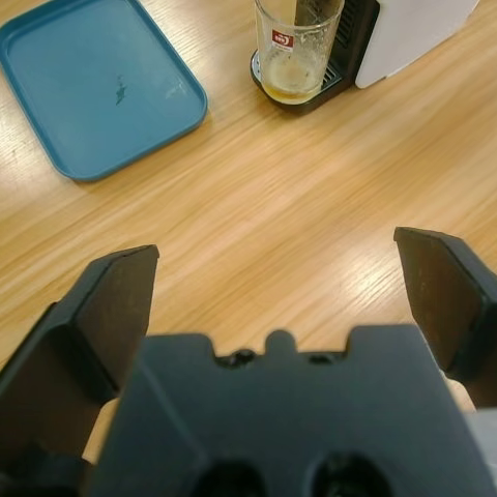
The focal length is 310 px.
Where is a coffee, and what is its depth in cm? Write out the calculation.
Position in the image: (293, 78)
Opposite edges: (262, 76), (321, 76)
Size in the image = 321 - 262 = 59 px
Physical size ≈ 5.7 cm
Depth = focal length · physical size / size in the image = 310 · 5.7 / 59 = 29.9 cm
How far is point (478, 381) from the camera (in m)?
0.082
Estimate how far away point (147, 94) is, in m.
0.336
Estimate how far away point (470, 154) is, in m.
0.341
